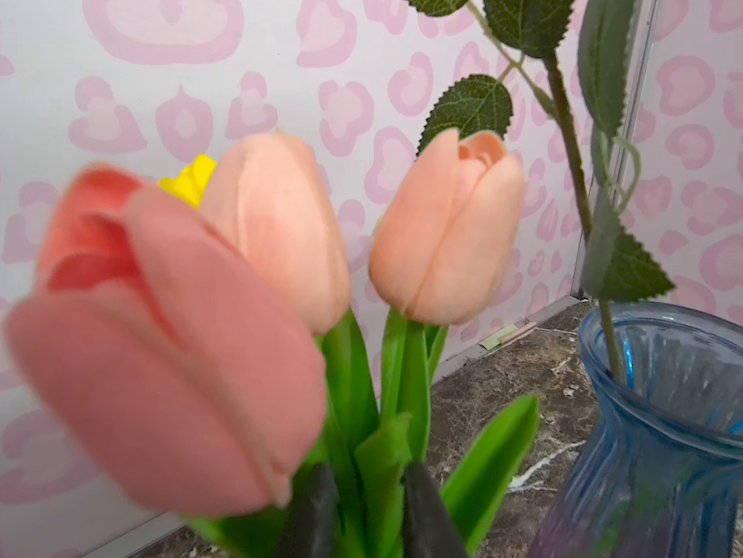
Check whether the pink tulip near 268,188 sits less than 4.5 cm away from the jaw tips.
no
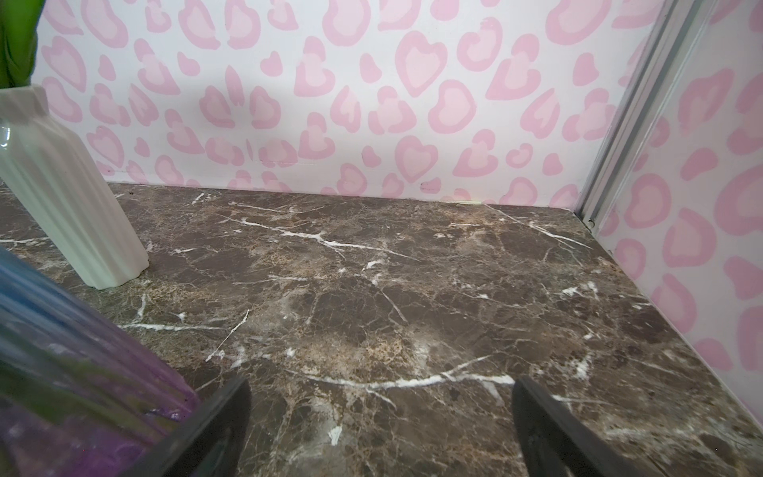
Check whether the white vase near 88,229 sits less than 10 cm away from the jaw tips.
no
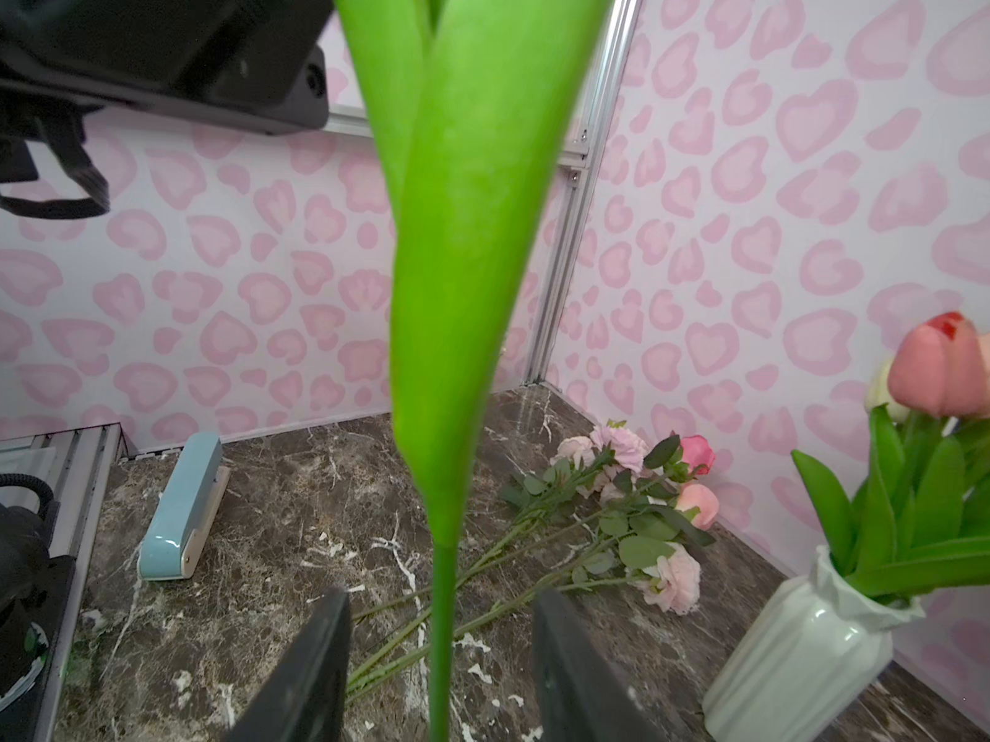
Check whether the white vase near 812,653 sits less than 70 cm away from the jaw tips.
yes
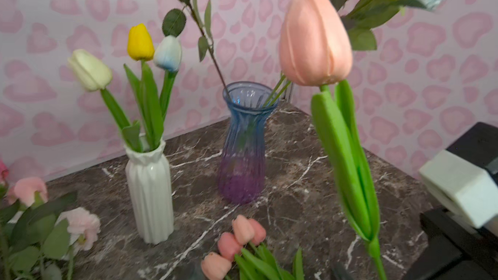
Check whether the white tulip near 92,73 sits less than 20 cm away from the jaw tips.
no
